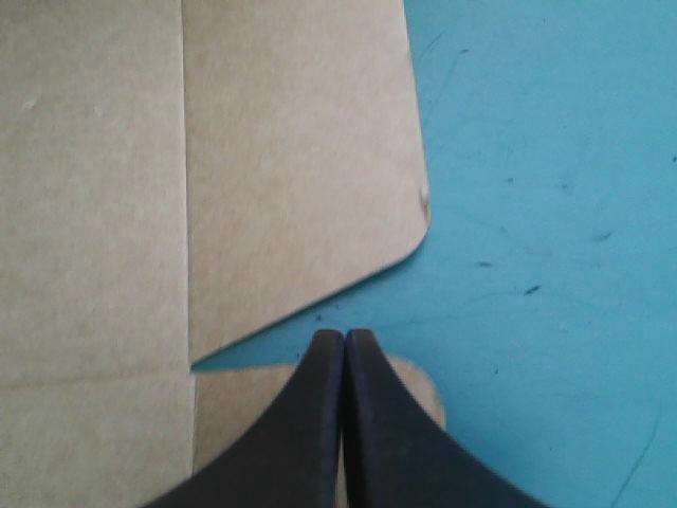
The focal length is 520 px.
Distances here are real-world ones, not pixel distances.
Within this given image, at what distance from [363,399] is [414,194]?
0.122 meters

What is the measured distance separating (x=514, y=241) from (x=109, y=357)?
15.7cm

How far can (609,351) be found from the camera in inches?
7.19

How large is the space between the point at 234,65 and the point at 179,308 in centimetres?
10.1

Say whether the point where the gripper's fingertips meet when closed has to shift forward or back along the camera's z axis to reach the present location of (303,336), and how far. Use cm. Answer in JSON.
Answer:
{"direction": "forward", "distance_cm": 7.1}

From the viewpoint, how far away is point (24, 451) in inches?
7.56

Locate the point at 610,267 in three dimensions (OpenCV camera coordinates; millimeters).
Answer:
(98, 14, 189)

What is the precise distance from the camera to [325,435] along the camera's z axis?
3.02 inches

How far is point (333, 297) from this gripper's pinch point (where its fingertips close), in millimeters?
73

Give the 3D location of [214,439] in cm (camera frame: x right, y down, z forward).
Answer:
(-4.4, 7.5, 18.7)

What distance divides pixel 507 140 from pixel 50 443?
0.205 m

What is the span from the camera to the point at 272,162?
0.676ft

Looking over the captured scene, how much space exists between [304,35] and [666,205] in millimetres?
154

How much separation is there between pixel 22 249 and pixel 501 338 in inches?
7.39

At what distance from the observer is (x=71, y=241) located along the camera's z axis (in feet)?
0.684

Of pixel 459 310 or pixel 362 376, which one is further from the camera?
pixel 459 310

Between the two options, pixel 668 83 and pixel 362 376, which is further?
pixel 668 83

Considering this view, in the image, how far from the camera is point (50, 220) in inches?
8.32

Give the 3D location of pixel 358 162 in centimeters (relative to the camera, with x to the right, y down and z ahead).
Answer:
(0.8, -2.6, 20.3)

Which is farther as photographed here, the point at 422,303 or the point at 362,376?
the point at 422,303

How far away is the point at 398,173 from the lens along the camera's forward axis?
7.94 inches

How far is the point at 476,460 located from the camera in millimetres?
71

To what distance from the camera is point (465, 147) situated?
0.672 ft

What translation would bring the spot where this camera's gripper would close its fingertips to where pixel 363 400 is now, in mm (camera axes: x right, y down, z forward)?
(3, -4, -35)

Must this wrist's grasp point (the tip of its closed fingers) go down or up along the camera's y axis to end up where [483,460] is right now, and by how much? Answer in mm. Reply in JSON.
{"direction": "down", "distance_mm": 46}
